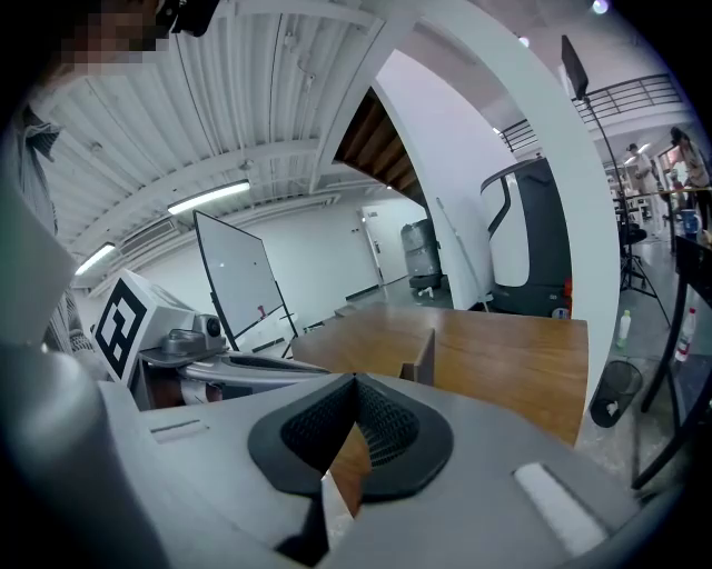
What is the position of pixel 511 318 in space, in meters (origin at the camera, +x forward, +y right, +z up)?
(0.382, 0.446, -0.100)

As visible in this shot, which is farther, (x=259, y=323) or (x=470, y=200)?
(x=259, y=323)

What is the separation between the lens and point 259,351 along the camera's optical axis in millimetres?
2954

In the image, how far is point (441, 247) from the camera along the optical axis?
4.018 feet

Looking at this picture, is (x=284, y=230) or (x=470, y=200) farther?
(x=284, y=230)

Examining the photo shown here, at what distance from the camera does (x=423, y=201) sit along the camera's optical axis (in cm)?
293.5

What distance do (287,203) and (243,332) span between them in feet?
8.970

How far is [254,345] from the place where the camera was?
9.848 ft

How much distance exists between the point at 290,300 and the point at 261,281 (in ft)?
5.678

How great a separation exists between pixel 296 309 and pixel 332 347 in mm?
2938

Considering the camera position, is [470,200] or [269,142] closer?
[470,200]

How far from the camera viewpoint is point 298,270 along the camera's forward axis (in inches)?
131.70

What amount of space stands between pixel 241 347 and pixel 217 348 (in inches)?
133.57

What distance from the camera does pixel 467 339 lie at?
0.390m

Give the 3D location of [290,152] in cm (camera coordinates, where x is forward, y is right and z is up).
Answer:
(178.2, -86.2, 171.3)

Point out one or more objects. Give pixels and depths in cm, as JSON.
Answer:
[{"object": "pen holder", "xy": [422, 357], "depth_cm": 16.8}]

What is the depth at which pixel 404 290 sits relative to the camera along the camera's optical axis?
9.902 ft

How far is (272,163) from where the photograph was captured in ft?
6.656
